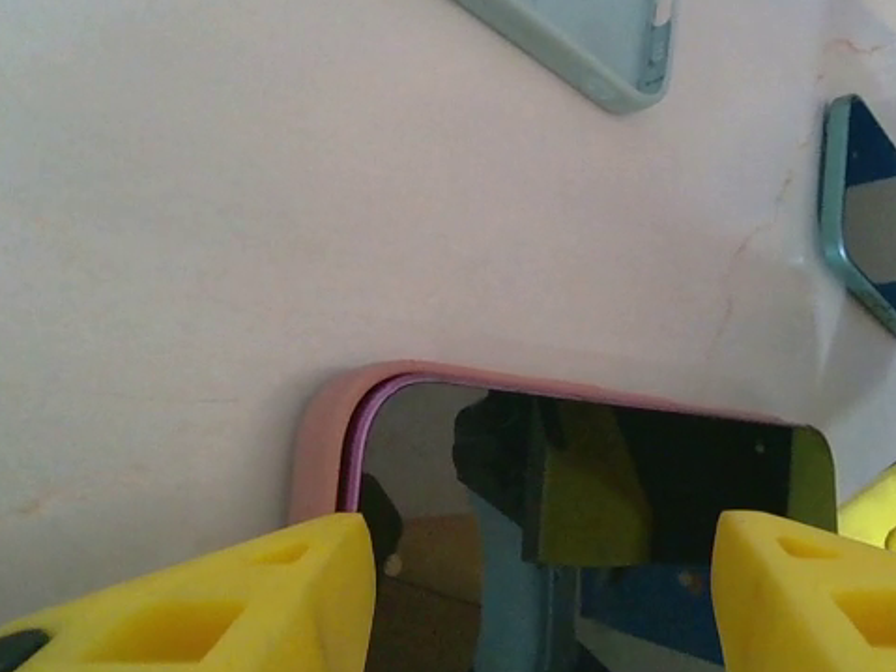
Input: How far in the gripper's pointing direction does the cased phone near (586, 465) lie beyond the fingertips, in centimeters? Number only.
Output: 4.0
